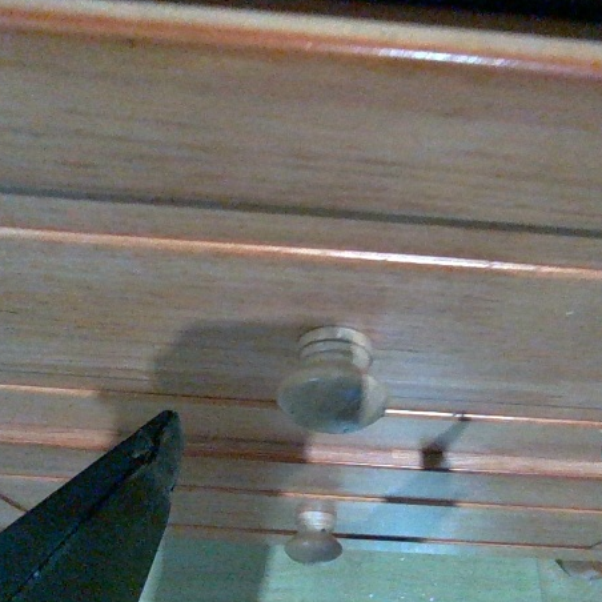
Input: If this photo were flipped left-to-right, on which side would the drawer at column 558, row 302 appear, right or left?
Output: left
Input: Is the drawer at column 558, row 302 more or less of a hazard to an arm working on the left side of the view than to one on the right?
Output: less
